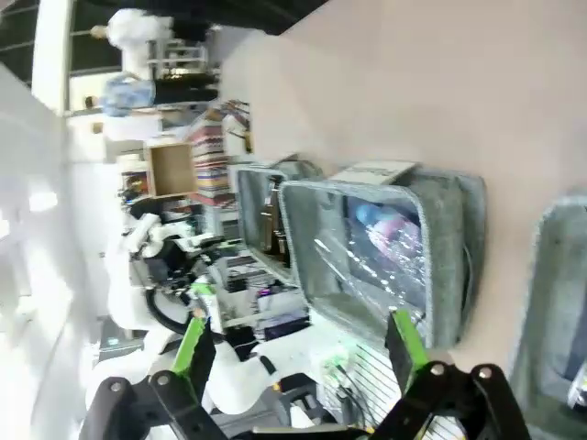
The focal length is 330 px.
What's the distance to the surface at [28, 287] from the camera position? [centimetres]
252.3cm
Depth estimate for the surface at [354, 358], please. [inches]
33.6in
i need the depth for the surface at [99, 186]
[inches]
187.5in
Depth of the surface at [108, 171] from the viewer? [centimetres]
481.8cm
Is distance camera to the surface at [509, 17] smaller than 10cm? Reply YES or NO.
NO
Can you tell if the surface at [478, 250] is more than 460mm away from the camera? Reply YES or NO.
NO
